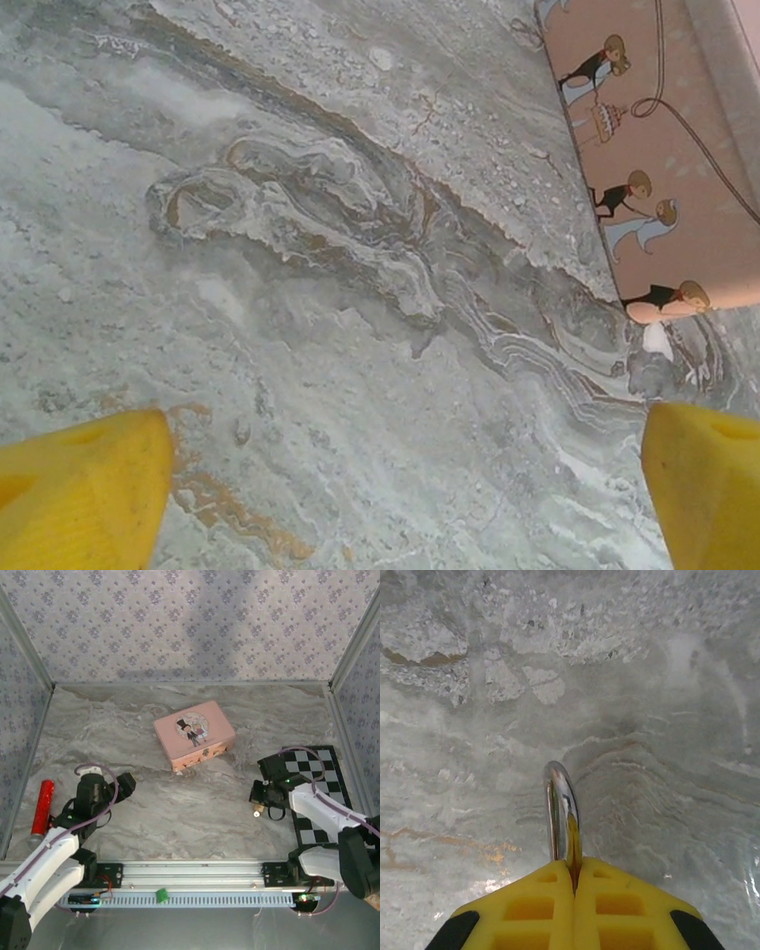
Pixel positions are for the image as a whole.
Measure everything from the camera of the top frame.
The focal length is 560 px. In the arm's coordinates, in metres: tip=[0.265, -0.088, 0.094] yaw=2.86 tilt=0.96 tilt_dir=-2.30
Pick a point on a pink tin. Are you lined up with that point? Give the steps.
Pink tin: pixel (676, 127)
Going straight down, the gripper lands at: (250, 444)
Error right in the picture ~ 0.146 m
Error up in the picture ~ 0.122 m
Picture right, in the arm's axes = (cos(yaw), sin(yaw)) = (cos(2.86), sin(2.86)) = (-0.961, 0.278)
Picture up, in the arm's axes = (-sin(yaw), cos(yaw)) = (-0.278, -0.961)
Move = error right * picture right + error up * picture up = 0.146 * (-0.961, 0.278) + 0.122 * (-0.278, -0.961) = (-0.174, -0.077) m
Target = tip + move = (0.265, -0.088) + (-0.174, -0.077) = (0.091, -0.165) m
Distance to move = sqrt((-0.174)**2 + (-0.077)**2) = 0.190 m
Lined up (within 0.02 m)? 0.190 >= 0.02, so no
